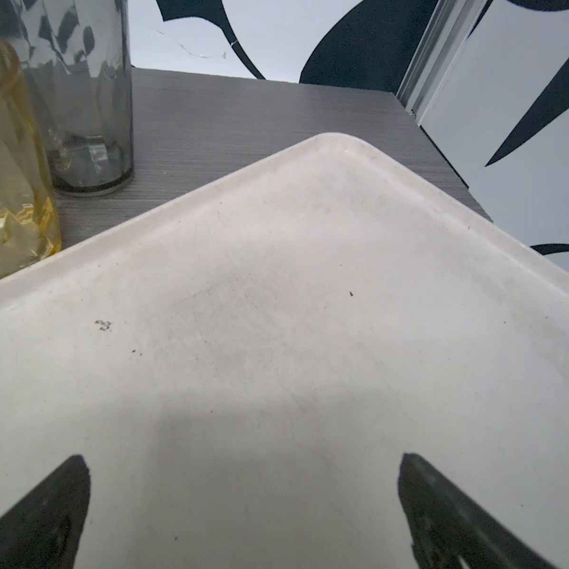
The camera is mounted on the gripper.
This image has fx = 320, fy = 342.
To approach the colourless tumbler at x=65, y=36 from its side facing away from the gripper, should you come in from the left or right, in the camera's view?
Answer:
Left.
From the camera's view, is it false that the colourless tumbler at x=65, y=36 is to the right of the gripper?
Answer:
Yes.
